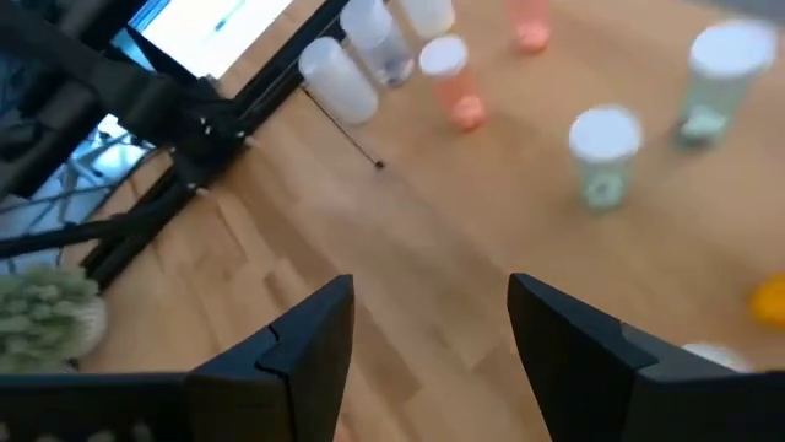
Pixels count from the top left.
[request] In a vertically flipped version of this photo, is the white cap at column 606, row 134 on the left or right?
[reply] right
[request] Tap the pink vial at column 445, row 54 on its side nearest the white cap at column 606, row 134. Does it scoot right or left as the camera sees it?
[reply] left
